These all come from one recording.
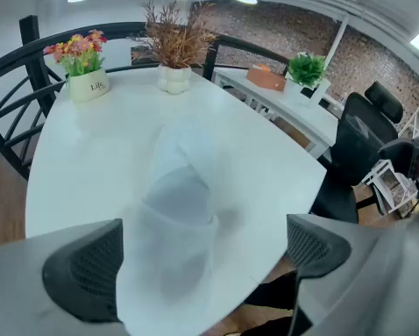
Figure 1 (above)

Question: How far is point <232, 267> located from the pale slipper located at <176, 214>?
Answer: Straight-line distance, point <232, 267> to the pale slipper located at <176, 214>: 10.0 cm.

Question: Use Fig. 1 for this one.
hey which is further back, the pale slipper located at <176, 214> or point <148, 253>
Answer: Between the pale slipper located at <176, 214> and point <148, 253>, the greater distance from the camera belongs to the pale slipper located at <176, 214>.

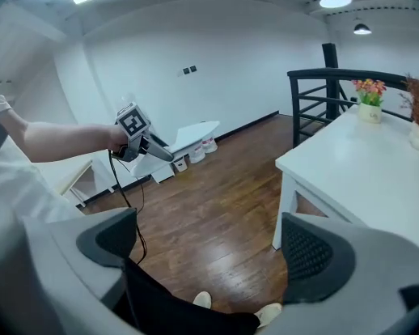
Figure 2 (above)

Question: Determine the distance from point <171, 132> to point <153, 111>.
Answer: Point <171, 132> and point <153, 111> are 48.2 cm apart.

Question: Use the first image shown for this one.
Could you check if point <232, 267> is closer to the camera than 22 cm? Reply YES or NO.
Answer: YES

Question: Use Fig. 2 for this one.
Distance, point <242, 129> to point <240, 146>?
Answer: As the crow flies, point <242, 129> to point <240, 146> is 64.4 cm.

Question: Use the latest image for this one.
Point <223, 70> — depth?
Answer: Looking through the camera, point <223, 70> is about 179.3 cm away.

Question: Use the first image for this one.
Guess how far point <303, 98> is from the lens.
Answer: The camera sees point <303, 98> at a depth of 73.4 cm.

